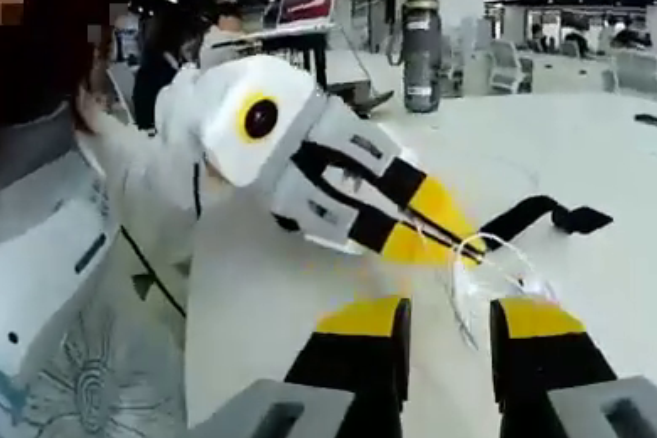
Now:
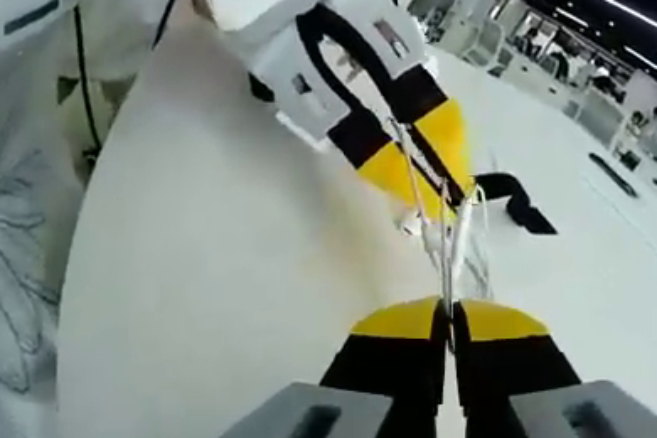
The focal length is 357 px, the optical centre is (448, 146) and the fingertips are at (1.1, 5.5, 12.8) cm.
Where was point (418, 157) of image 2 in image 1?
[427, 228]
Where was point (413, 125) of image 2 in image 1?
[409, 206]
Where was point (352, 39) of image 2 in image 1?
[339, 158]
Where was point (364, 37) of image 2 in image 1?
[346, 153]
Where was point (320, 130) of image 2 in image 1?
[342, 236]
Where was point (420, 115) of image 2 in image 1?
[411, 196]
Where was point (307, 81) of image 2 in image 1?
[318, 203]
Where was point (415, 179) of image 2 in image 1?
[437, 250]
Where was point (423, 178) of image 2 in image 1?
[438, 243]
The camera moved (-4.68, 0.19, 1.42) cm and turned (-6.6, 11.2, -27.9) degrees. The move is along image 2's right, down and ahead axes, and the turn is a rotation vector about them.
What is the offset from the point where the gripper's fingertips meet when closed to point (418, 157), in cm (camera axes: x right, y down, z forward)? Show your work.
Same point in image 1: (427, 228)
Lens distortion: small
With the camera's turn undone = (427, 228) rotated by (6.6, -11.2, 27.9) degrees = (331, 153)
Disparity in x = 331 − 418 = -87 px
Pixels from centre = 331 − 448 = -117 px
Depth = (focal length × move right − pixels from centre × move ahead) ÷ disparity = (357 × (-4.68) − (-117) × 1.42) ÷ (-87) = (-1670.76 − (-166.14)) ÷ (-87) = -1504.62 ÷ (-87) = 17.3 cm
Right of the camera = (x − centre x) × depth ÷ focal length = (418 − 448) × 17.3 ÷ 357 = -1.5 cm
Down from the camera = (y − centre y) × depth ÷ focal length = (157 − 146) × 17.3 ÷ 357 = 0.5 cm
From the fingertips = (right, down, depth) − fingertips = (-1.5, 0.5, 17.3) − (1.1, 5.5, 12.8) = (-2.6, -5.0, 4.5) cm
Is that point where the fingertips would close? no
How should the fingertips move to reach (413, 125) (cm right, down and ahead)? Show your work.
Same point in image 1: (409, 206)
Lens distortion: small
With the camera's turn undone = (409, 206) rotated by (6.6, -11.2, 27.9) degrees = (324, 124)
Disparity in x = 324 − 413 = -89 px
Pixels from centre = 324 − 448 = -124 px
Depth = (focal length × move right − pixels from centre × move ahead) ÷ disparity = (357 × (-4.68) − (-124) × 1.42) ÷ (-89) = (-1670.76 − (-176.08)) ÷ (-89) = -1494.68 ÷ (-89) = 16.8 cm
Right of the camera = (x − centre x) × depth ÷ focal length = (413 − 448) × 16.8 ÷ 357 = -1.6 cm
Down from the camera = (y − centre y) × depth ÷ focal length = (125 − 146) × 16.8 ÷ 357 = -1.0 cm
From the fingertips = (right, down, depth) − fingertips = (-1.6, -1.0, 16.8) − (1.1, 5.5, 12.8) = (-2.7, -6.5, 4.0) cm
Is that point where the fingertips would close? no
